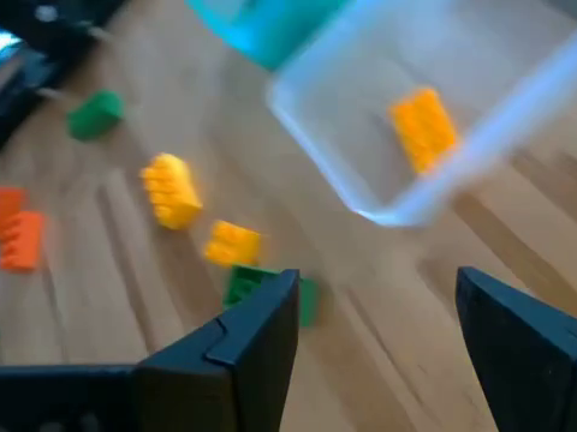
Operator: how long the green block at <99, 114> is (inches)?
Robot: about 2.7 inches
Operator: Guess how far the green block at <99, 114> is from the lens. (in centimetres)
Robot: about 42.9 centimetres
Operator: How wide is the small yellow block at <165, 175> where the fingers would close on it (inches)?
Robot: about 1.4 inches
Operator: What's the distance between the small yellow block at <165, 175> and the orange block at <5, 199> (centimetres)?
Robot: about 28.0 centimetres
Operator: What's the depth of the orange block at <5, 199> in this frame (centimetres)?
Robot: about 46.7 centimetres
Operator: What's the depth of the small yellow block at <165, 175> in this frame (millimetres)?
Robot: about 345 millimetres
